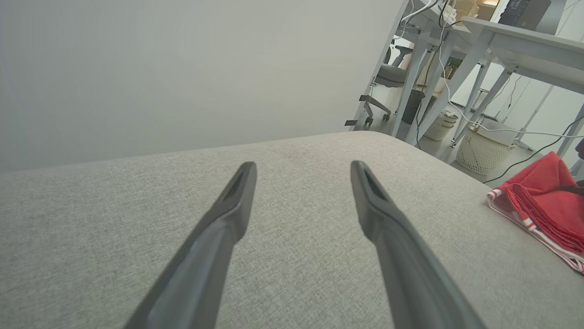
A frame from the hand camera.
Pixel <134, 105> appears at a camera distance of 41 centimetres.
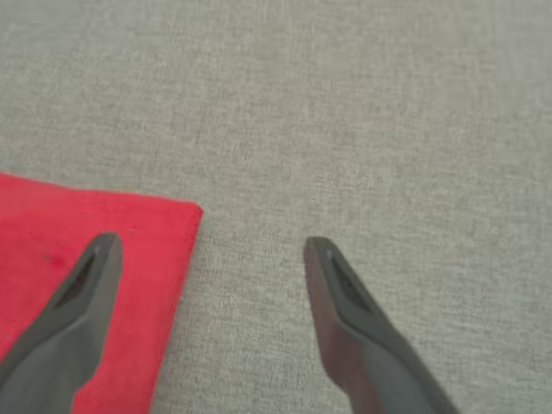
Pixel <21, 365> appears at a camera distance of 6 centimetres.
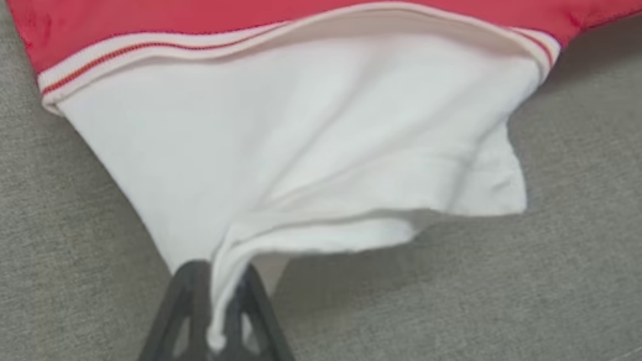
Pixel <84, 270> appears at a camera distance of 18 centimetres.
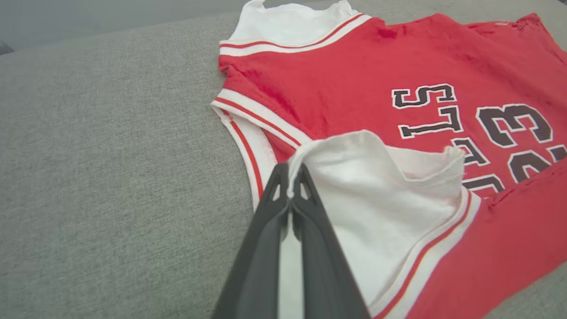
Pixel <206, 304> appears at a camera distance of 13 centimetres.
